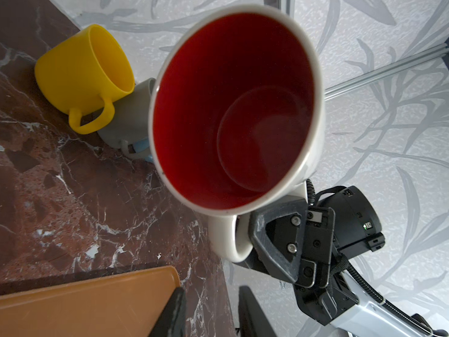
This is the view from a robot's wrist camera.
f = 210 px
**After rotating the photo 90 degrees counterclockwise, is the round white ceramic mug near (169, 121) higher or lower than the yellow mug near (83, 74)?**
higher

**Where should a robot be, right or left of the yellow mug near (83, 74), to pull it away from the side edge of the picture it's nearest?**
right

